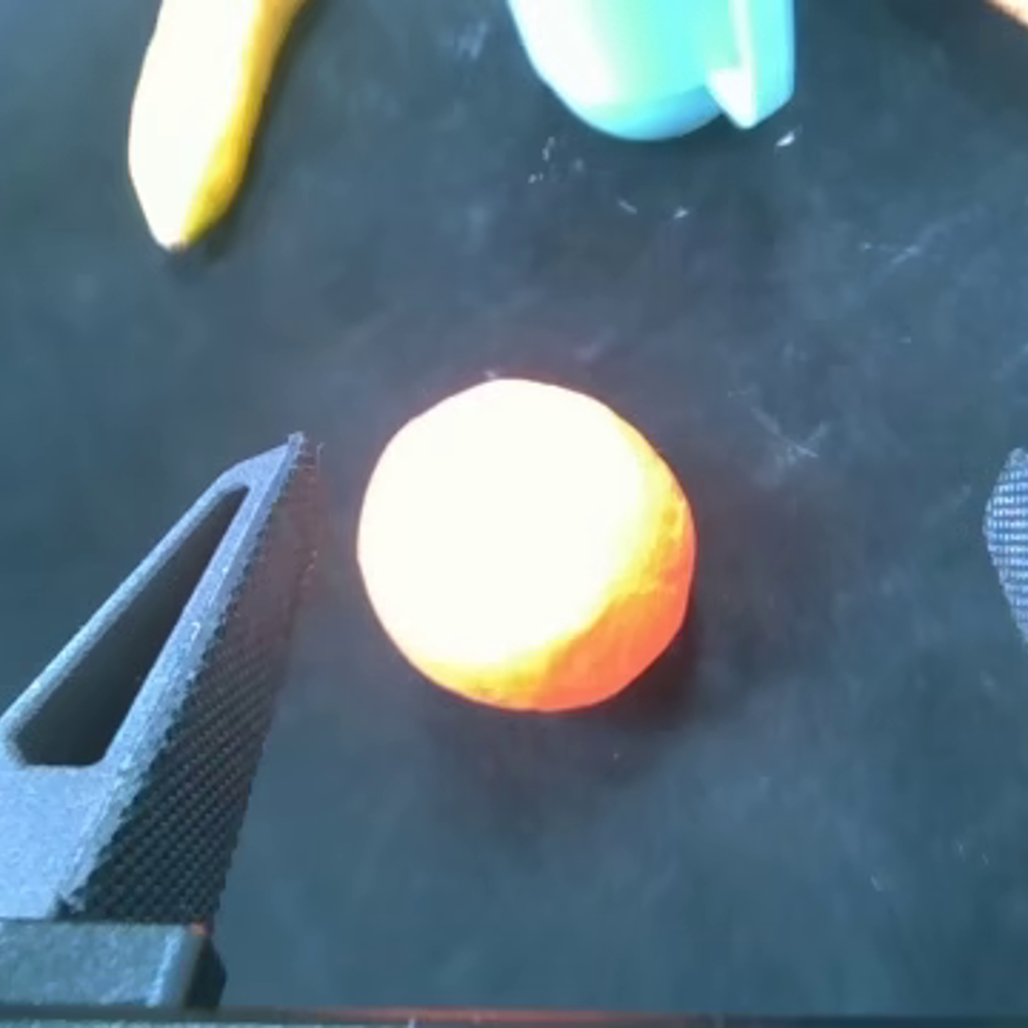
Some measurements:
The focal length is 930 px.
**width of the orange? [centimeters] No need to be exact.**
~7 centimetres

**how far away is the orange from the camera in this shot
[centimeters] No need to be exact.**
~18 centimetres

